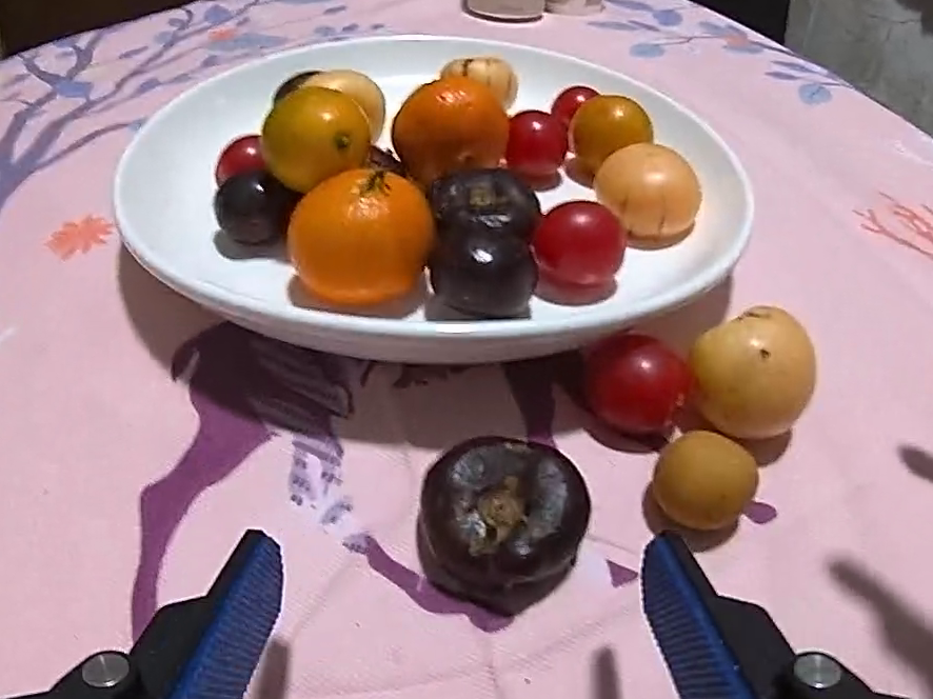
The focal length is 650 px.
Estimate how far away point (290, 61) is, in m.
0.306
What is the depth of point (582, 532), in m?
0.150
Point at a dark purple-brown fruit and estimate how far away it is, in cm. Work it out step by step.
Location: (501, 524)
Endpoints: (471, 600), (528, 441)
Size in pixels = sqrt((528 - 471)^2 + (600 - 441)^2) = 169 px
True size ≈ 4.1 cm
Distance = focal length * true size / size in pixels = 650 * 4.1 / 169 = 15.8 cm
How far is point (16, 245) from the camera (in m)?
0.241
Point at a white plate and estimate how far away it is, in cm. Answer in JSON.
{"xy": [162, 187], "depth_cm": 23.0}
